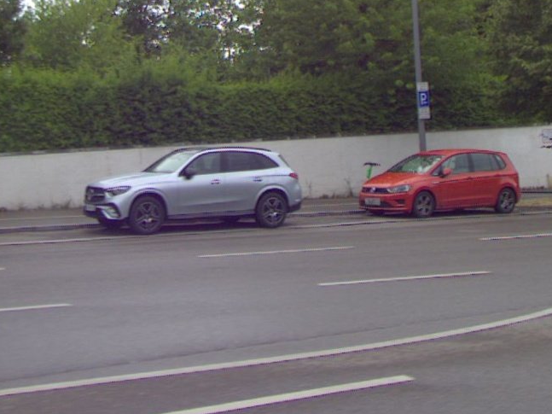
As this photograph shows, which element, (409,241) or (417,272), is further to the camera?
(409,241)

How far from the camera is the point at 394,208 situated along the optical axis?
20.9 meters

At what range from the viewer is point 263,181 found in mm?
17629

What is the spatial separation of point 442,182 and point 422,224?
3.49 meters

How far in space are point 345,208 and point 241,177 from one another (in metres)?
4.31

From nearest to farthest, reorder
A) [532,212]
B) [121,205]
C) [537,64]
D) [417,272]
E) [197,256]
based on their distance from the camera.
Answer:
[417,272]
[197,256]
[121,205]
[532,212]
[537,64]

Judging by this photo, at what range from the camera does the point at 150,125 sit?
23.5m

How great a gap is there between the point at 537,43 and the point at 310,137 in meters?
7.04

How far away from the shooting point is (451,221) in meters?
18.3

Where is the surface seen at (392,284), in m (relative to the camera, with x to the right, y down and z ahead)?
(1.32, 0.85, 10.02)

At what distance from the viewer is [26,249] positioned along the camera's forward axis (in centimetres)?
1268

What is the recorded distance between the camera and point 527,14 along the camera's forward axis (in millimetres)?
24633

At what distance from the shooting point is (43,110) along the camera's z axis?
71.8 ft

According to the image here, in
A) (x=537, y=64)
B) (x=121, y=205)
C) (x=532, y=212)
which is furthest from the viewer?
(x=537, y=64)

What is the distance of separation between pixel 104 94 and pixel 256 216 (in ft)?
24.3

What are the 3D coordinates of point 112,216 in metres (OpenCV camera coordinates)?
(-3.46, 0.20, 17.44)

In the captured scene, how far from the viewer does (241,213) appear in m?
19.2

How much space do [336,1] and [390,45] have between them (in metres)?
2.41

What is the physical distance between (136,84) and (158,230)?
27.7 ft

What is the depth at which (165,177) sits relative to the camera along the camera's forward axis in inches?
646

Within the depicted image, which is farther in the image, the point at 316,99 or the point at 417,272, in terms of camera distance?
the point at 316,99

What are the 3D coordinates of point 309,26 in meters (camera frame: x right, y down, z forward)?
(1.04, -5.72, 27.65)

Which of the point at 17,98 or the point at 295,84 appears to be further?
the point at 295,84
